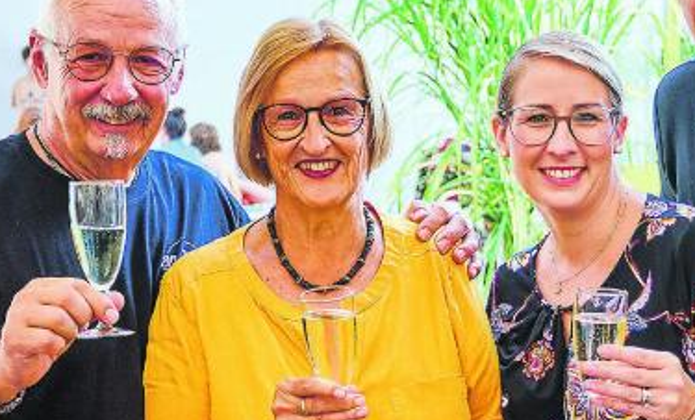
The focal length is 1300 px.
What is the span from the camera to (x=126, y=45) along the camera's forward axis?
227cm

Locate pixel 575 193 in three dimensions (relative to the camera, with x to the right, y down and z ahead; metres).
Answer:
(0.36, -0.03, 2.06)

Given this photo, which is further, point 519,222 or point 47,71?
point 519,222

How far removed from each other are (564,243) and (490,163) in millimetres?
2127

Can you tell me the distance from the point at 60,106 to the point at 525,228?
6.92 ft

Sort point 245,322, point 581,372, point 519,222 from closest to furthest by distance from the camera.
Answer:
1. point 581,372
2. point 245,322
3. point 519,222

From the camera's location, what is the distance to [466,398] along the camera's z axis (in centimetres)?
214

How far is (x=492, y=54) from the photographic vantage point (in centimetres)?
413

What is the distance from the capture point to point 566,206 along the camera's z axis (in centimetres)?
205

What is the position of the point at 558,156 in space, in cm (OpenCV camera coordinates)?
(34, -9, 206)

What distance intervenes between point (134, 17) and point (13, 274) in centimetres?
48

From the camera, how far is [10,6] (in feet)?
37.6

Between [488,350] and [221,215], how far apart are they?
66 cm

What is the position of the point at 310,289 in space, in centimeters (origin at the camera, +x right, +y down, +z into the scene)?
(-6, 13, 216)

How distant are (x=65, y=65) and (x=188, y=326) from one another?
0.51 metres

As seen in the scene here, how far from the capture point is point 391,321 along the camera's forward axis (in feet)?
7.06

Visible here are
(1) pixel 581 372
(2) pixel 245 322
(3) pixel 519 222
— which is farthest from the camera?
(3) pixel 519 222

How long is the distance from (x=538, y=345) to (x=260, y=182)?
0.59m

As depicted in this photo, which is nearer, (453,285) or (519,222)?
(453,285)

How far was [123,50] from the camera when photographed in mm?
2262

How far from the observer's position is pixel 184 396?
6.87ft

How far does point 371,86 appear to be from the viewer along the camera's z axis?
219cm
